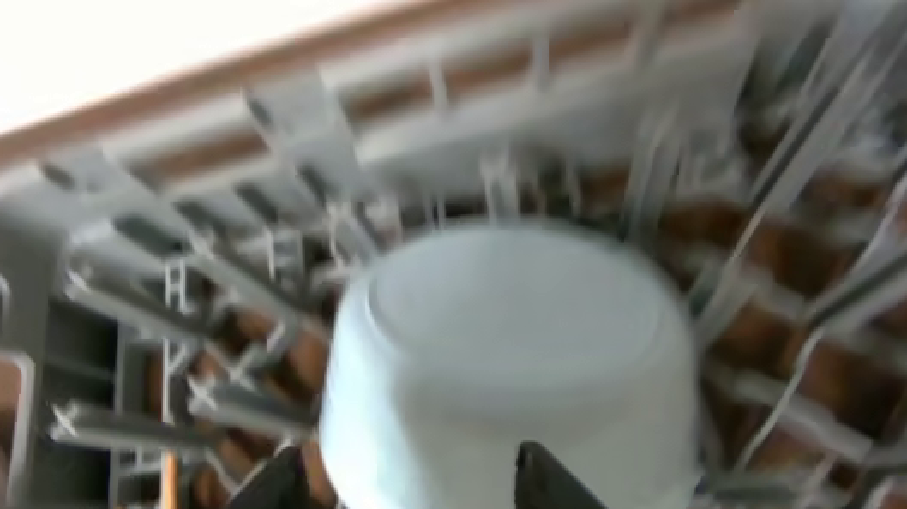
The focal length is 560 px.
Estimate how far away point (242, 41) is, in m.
0.35
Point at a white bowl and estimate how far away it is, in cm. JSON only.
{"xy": [513, 341], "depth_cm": 13.9}
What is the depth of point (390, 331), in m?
0.14
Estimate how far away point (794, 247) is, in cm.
22.7
